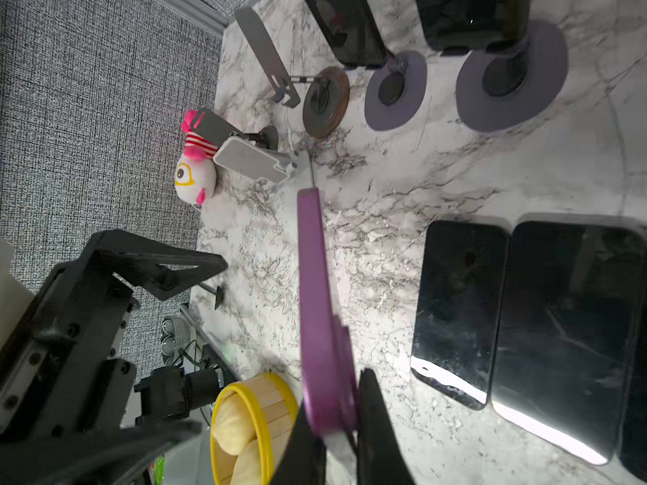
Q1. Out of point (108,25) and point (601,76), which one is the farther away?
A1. point (108,25)

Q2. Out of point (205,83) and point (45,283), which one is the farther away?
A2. point (205,83)

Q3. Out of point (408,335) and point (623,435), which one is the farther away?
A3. point (408,335)

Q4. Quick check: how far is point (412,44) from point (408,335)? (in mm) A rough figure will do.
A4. 295 millimetres

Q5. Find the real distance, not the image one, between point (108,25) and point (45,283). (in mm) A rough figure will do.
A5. 707 millimetres

